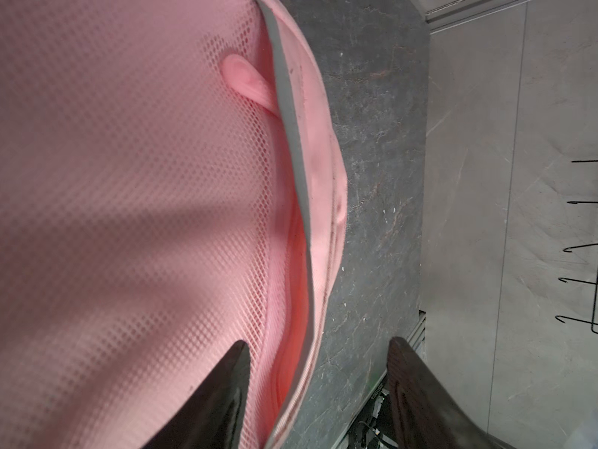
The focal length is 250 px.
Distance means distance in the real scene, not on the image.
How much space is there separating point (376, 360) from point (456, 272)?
33.8 centimetres

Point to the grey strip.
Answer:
[296,155]

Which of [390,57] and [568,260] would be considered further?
[568,260]

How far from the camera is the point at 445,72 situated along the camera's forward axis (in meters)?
0.592

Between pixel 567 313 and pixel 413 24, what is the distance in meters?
0.664

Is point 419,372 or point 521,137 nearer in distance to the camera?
point 419,372

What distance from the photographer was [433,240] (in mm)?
682

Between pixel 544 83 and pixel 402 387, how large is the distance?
70.6 centimetres

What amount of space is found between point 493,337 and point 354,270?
1.653 feet

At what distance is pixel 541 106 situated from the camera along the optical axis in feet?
1.580

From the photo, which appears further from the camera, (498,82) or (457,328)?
(457,328)

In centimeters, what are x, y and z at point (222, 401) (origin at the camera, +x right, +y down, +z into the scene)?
(-2.0, 4.4, 7.1)

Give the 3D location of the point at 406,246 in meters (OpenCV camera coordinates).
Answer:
(0.253, 0.046, 0.570)

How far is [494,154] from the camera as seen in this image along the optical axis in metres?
0.553

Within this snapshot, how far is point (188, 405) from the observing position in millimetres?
68

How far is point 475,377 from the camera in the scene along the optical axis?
0.662 metres

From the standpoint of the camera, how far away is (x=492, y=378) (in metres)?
0.633

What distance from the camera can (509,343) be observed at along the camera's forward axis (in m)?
0.592
